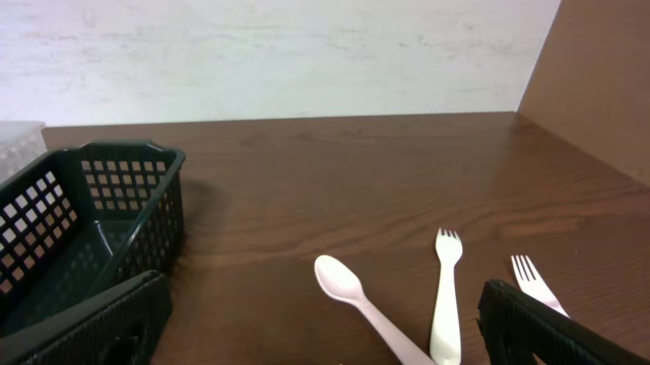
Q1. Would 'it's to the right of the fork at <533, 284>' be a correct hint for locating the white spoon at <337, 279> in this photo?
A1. no

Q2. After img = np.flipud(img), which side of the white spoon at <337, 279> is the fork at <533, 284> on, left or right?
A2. right

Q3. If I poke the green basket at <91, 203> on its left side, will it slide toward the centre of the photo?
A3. yes

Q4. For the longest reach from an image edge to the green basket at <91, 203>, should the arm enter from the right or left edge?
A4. right

